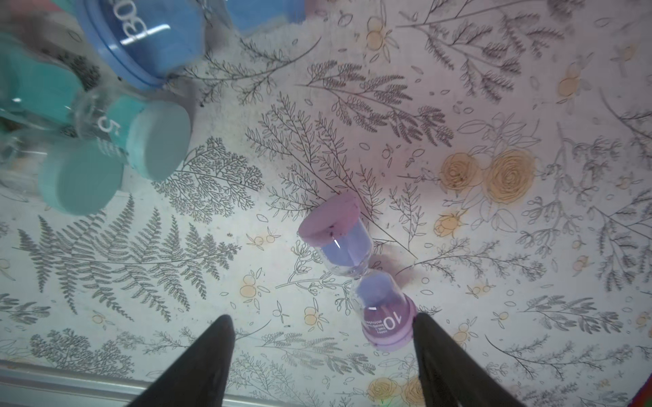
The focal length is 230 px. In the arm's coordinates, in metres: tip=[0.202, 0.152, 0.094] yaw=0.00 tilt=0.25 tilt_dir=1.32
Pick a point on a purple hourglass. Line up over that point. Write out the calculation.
Purple hourglass: pixel (331, 229)
Where the gripper would land: (317, 256)
Offset right in the image ~ 0.008 m
Offset up in the image ~ 0.025 m
Image right, in the arm's axes = (cos(yaw), sin(yaw)) = (cos(0.00), sin(0.00)) = (1.000, 0.000)
Image up, in the arm's axes = (-sin(yaw), cos(yaw)) = (0.000, 1.000)
Move = offset right * image right + offset up * image up = 0.008 * (1.000, 0.000) + 0.025 * (0.000, 1.000) = (0.008, 0.025) m
Target = tip + move = (0.202, 0.152) + (0.008, 0.025) = (0.210, 0.177) m
Distance to move = sqrt(0.008**2 + 0.025**2) = 0.026 m
Lined up to begin with (within 0.02 m)? 0.026 >= 0.02, so no
